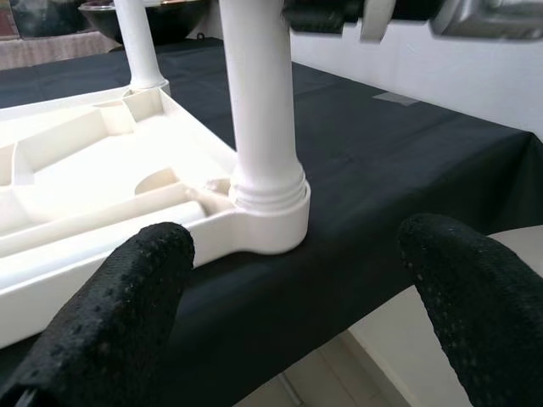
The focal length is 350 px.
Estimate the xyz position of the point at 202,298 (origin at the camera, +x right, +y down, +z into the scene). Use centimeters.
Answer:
(-4.4, 5.8, 20.9)

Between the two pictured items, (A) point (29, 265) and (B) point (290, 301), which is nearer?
(A) point (29, 265)

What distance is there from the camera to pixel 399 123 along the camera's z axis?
0.397 metres

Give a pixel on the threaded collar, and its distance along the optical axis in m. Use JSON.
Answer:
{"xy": [266, 187], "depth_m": 0.218}

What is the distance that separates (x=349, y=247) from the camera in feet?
0.840

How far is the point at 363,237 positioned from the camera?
0.262m

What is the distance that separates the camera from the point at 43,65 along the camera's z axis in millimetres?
726

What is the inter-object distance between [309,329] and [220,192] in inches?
4.87

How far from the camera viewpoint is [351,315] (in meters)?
0.286

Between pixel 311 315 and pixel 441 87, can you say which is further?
pixel 441 87

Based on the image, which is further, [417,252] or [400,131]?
[400,131]

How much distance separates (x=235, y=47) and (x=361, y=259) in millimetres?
175

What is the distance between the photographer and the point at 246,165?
0.711 ft

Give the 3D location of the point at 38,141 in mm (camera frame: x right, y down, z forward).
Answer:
(-237, -62, 345)

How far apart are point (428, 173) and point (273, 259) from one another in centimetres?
16.6

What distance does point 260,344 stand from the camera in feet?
0.788

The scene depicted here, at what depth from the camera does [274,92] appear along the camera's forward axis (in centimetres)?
19.2

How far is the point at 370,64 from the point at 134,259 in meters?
0.541
